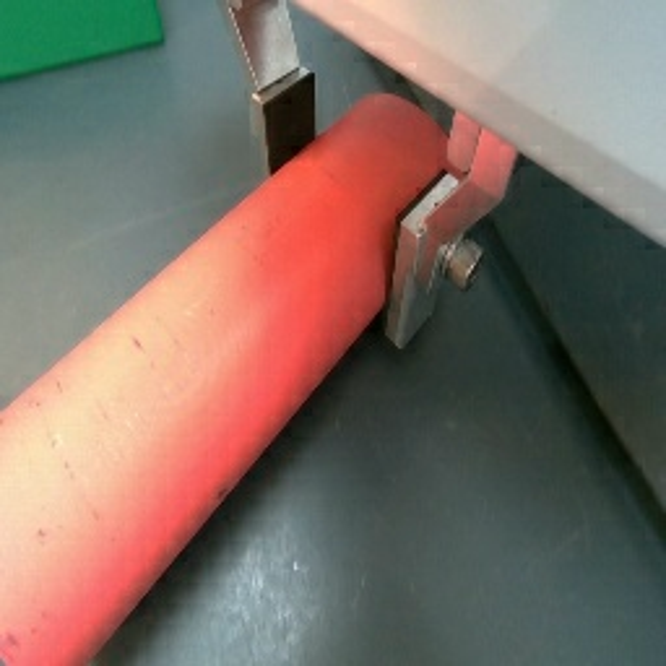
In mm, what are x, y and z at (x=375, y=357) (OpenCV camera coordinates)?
(18, 7, 143)

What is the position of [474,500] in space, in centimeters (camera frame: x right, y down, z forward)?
(4.5, 3.8, 12.3)

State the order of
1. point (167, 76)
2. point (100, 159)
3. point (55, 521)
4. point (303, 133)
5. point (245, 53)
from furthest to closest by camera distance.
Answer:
point (167, 76) → point (100, 159) → point (303, 133) → point (245, 53) → point (55, 521)

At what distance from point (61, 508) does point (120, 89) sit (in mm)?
175

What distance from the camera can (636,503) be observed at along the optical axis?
0.401 ft

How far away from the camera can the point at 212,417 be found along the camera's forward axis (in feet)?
0.351

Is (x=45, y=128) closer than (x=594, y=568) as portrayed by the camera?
No

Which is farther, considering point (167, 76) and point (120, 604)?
point (167, 76)

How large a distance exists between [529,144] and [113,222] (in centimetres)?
16.1

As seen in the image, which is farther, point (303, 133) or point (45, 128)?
point (45, 128)

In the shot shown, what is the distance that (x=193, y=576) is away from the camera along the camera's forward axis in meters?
0.113

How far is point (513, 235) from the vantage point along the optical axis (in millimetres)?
152

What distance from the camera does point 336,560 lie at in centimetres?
11.5

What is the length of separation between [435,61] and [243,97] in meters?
0.161

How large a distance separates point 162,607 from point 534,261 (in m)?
0.146

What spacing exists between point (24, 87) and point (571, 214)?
10.14 inches

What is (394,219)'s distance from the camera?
136 mm

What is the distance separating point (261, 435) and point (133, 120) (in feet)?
0.483

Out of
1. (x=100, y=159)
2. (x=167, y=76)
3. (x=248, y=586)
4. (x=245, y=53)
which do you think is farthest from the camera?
(x=167, y=76)

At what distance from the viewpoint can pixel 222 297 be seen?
0.370 ft

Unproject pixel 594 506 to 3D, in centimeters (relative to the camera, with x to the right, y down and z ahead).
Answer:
(8.2, 4.0, 12.2)

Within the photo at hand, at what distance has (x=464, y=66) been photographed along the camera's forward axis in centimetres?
6.5

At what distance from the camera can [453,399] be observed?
0.137 m
